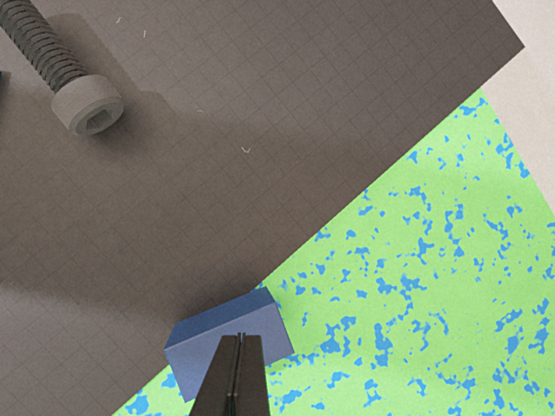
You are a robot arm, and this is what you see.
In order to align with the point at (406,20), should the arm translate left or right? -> Confirmed: right.
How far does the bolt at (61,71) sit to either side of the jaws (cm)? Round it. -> 9 cm to the left to line up with the bolt at (61,71).
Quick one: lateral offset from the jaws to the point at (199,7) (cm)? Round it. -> 3 cm to the left.
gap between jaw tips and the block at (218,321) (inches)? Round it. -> It's 2 in.
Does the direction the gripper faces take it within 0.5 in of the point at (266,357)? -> nope
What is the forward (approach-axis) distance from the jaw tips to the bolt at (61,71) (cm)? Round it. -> 7 cm.
